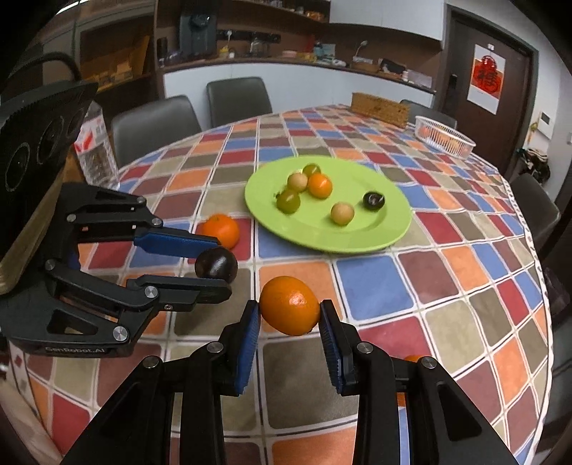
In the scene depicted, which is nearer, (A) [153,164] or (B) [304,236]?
(B) [304,236]

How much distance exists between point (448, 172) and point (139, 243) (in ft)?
2.083

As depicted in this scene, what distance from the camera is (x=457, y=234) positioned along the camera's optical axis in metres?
0.266

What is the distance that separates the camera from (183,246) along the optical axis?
13.4 centimetres

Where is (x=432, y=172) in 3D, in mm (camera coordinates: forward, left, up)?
(425, -343, 178)

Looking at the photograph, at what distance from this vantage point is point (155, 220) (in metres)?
0.123

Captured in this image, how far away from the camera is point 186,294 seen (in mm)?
104

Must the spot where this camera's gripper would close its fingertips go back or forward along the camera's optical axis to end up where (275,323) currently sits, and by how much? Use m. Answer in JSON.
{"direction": "back", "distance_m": 0.019}

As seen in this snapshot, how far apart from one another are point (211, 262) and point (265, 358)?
83mm

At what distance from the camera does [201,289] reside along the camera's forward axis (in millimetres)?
112

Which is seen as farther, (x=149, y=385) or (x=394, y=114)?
(x=394, y=114)

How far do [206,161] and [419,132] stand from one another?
2.491ft

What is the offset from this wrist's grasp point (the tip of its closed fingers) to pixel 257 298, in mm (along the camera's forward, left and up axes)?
(58, 29, -9)

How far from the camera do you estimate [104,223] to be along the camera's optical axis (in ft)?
0.323

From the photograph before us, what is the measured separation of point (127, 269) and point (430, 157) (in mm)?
718

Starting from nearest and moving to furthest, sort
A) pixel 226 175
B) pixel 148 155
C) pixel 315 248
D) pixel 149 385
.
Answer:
1. pixel 149 385
2. pixel 315 248
3. pixel 226 175
4. pixel 148 155

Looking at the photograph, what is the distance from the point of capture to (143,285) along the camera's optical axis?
0.295ft

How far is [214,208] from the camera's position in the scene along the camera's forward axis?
27.5cm

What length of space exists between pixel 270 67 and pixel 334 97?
2.934 feet

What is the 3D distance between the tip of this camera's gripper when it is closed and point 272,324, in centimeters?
2.0

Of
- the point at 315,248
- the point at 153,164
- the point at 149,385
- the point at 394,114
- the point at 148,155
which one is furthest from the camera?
the point at 394,114

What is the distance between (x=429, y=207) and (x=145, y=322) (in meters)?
0.388

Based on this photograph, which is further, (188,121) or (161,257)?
(188,121)

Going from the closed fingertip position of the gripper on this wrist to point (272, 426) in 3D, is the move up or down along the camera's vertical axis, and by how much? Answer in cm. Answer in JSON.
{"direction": "down", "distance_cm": 8.7}

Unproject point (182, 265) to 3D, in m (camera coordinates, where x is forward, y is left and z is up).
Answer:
(0.208, 0.110, -0.020)

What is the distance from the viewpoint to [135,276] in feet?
0.635

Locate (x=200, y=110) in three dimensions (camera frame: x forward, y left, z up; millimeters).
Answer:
(895, 451, 686)
